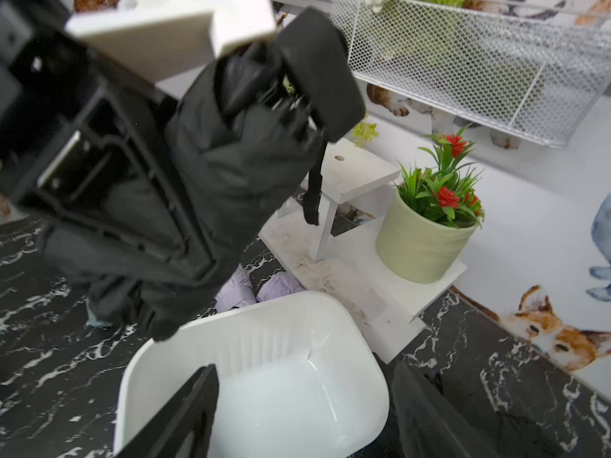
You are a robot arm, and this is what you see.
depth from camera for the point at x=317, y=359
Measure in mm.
377
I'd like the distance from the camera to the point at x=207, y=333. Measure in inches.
11.7
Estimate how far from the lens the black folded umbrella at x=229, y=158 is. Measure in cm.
11.3
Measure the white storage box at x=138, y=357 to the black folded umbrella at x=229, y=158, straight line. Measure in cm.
24.0
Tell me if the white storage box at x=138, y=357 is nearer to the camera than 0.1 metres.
no
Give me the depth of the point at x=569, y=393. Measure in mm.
434
